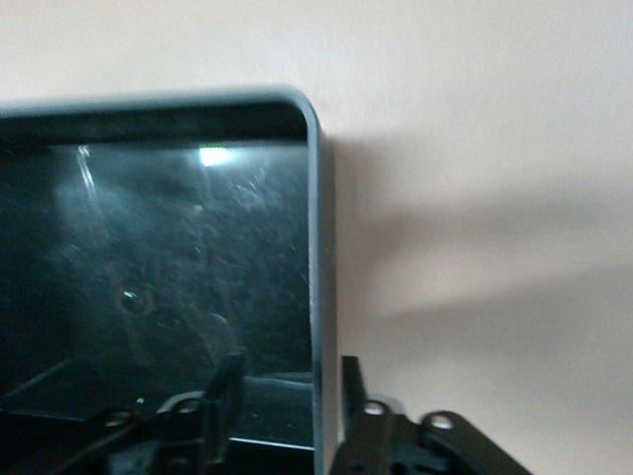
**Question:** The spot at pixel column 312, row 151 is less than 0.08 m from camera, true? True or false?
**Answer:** false

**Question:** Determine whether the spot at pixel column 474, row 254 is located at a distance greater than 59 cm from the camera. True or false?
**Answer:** false

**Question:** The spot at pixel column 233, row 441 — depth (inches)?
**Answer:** 10.7

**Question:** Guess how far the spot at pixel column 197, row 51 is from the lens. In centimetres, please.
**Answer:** 25.1

